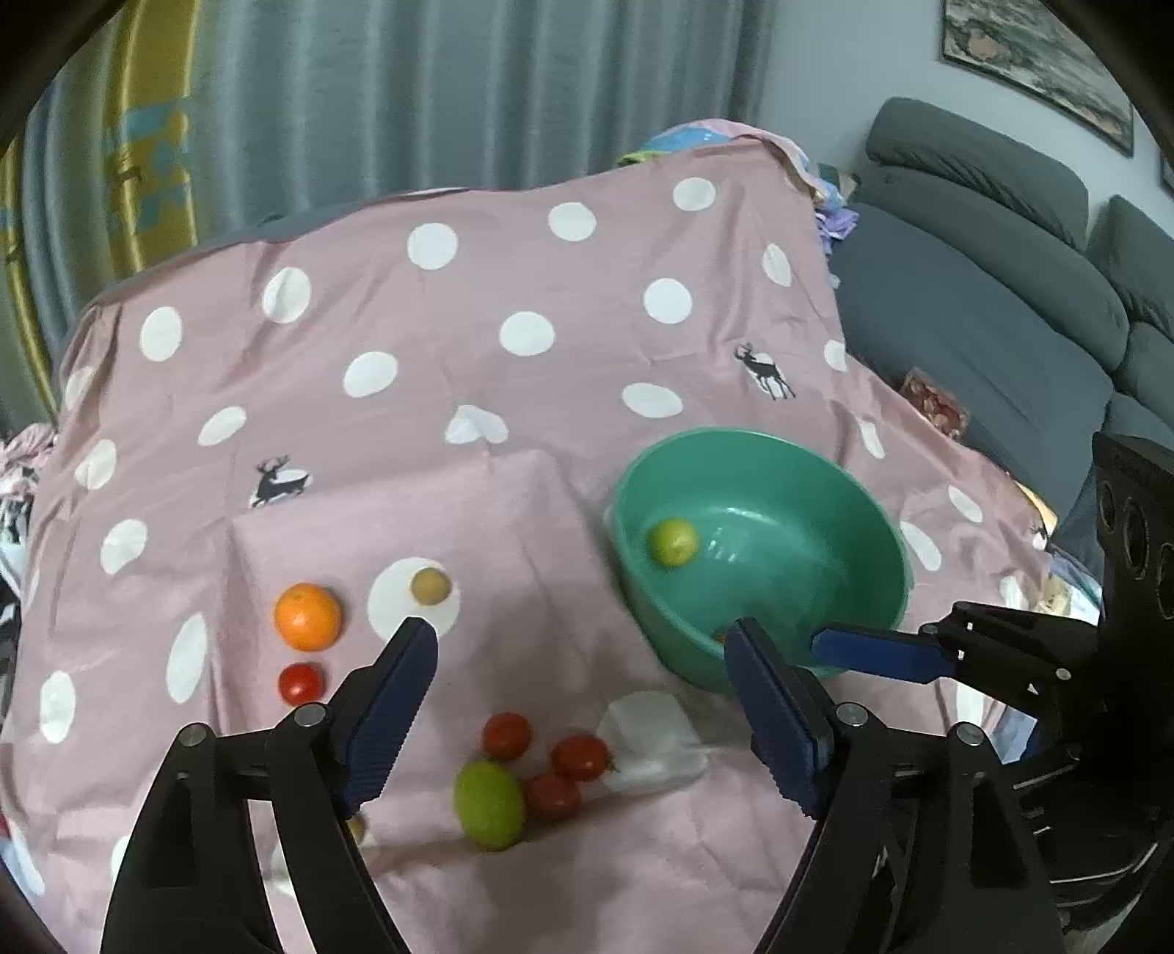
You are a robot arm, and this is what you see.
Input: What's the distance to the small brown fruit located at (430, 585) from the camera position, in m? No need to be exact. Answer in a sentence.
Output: From where the picture was taken, the small brown fruit located at (430, 585) is about 0.29 m away.
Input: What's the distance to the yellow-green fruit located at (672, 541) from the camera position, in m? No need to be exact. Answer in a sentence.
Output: From where the picture was taken, the yellow-green fruit located at (672, 541) is about 0.32 m away.
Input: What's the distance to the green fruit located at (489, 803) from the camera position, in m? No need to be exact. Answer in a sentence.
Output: From where the picture was taken, the green fruit located at (489, 803) is about 0.18 m away.
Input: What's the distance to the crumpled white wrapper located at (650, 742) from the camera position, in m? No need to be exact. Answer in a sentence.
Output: From where the picture was taken, the crumpled white wrapper located at (650, 742) is about 0.22 m away.
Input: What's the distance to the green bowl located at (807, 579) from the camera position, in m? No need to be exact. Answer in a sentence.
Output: From where the picture was taken, the green bowl located at (807, 579) is about 0.33 m away.
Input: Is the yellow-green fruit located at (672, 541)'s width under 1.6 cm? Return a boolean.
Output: false
